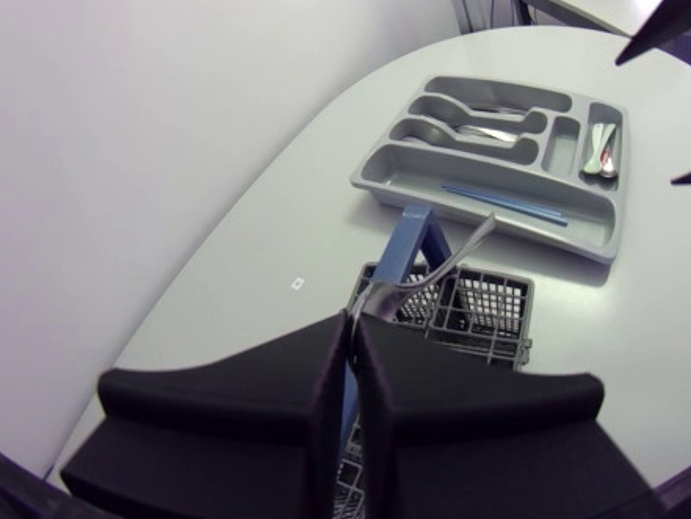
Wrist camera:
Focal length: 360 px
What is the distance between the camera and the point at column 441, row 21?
99.7 cm.

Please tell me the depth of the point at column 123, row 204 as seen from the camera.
51.7 cm.

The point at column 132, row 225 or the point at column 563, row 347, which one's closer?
The point at column 563, row 347.

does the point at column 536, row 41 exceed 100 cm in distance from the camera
No.

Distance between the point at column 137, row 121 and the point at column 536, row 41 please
83.3 cm.

